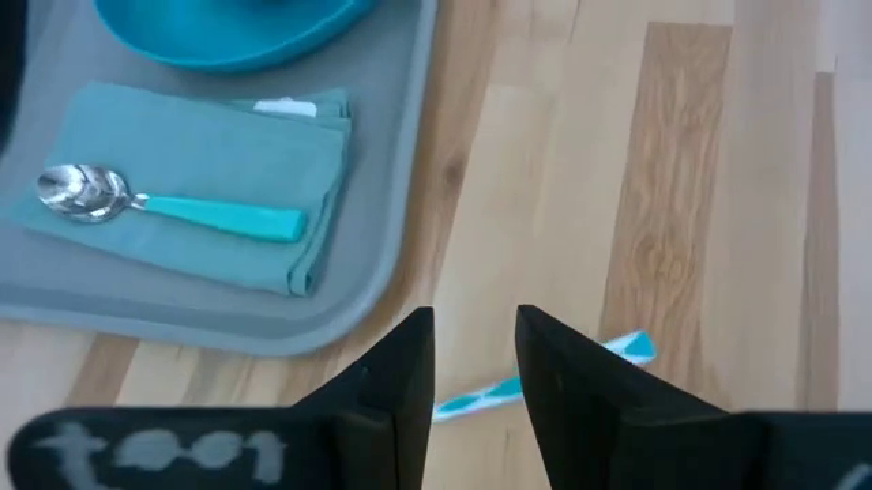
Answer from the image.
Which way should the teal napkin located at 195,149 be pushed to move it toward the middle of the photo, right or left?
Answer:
right
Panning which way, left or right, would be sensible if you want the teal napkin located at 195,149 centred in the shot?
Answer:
left
